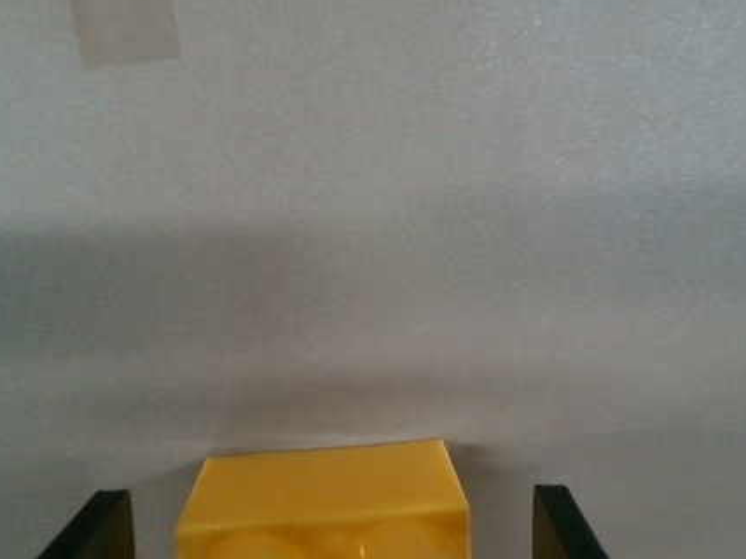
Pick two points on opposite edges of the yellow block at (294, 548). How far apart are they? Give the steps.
Physical size: about 6.2 cm
Opposite edges: (177, 548), (469, 548)
Size in pixels = 469 - 177 = 292 px
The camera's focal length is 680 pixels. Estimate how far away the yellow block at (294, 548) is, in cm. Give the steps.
Depth = focal length * physical size / size in pixels = 680 * 6.2 / 292 = 14.4 cm
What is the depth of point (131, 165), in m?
0.166
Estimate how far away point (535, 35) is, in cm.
17.1
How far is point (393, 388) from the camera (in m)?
0.177
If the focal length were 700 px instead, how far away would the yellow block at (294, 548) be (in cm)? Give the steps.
Depth = focal length * physical size / size in pixels = 700 * 6.2 / 292 = 14.9 cm
